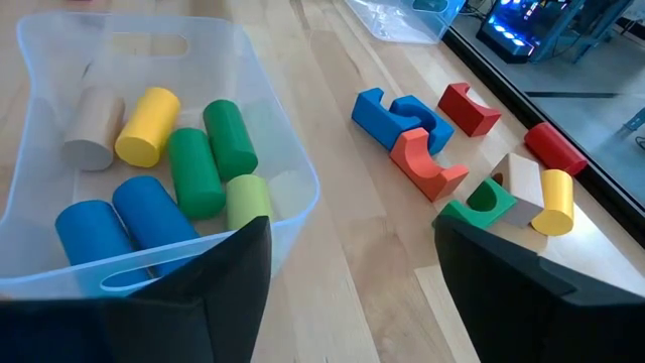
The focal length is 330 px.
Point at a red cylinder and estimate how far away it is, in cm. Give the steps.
Location: (549, 146)
Endpoints: (532, 129), (576, 173)
Span in pixels = √((576 - 532)² + (173 - 129)²) = 62 px
True span ≈ 6.4 cm
Depth = focal length × true span / span in pixels = 330 × 6.4 / 62 = 34.1 cm
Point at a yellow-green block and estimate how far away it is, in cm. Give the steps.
Location: (247, 190)
Endpoints: (227, 204), (269, 197)
Span in pixels = √((269 - 227)² + (204 - 197)²) = 43 px
True span ≈ 2.7 cm
Depth = focal length × true span / span in pixels = 330 × 2.7 / 43 = 20.7 cm
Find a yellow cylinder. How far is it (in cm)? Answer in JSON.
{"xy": [139, 145], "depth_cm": 22.4}
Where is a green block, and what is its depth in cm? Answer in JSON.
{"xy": [491, 201], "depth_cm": 26.9}
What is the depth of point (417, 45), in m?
0.507
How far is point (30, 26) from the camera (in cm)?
20.4
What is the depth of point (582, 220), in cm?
31.2
